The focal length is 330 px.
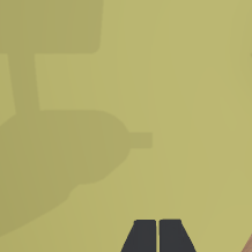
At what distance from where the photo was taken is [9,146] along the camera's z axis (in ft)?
0.92

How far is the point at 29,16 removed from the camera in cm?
23.4

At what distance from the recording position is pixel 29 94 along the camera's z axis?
259 mm

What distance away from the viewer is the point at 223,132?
0.26 metres
